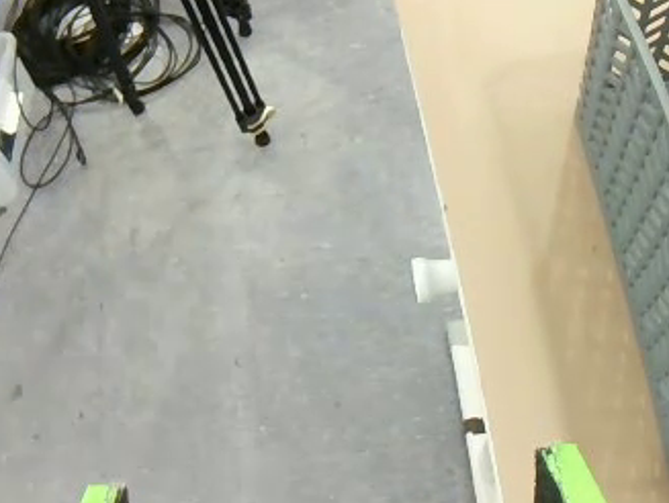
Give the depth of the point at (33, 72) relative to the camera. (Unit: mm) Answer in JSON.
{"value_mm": 1617}
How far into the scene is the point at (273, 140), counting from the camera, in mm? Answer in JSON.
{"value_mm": 1481}
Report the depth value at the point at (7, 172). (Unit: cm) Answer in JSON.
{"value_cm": 148.3}
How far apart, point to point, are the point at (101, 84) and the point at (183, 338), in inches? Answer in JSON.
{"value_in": 25.8}
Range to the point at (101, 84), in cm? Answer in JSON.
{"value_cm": 160.5}
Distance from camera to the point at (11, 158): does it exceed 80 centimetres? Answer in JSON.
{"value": true}
